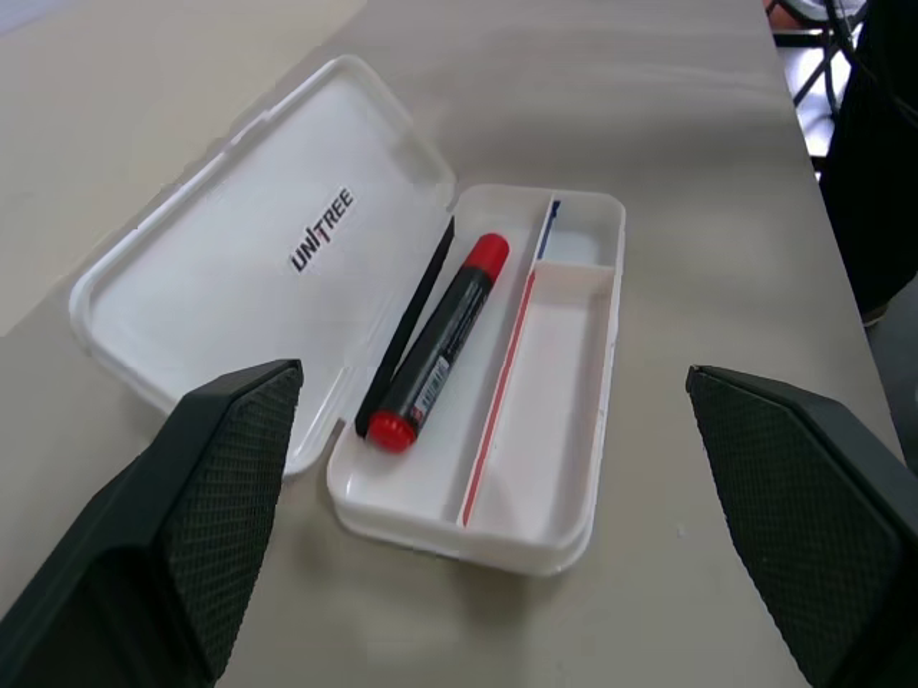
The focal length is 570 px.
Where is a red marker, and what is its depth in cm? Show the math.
Location: (438, 343)
Opposite edges: (422, 331), (458, 352)
Span in pixels = √((458 − 422)² + (352 − 331)²) = 42 px
Actual span ≈ 1.7 cm
Distance = focal length × actual span / span in pixels = 570 × 1.7 / 42 = 23.1 cm
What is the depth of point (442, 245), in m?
0.285
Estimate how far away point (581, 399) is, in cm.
21.3
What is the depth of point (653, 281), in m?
0.260
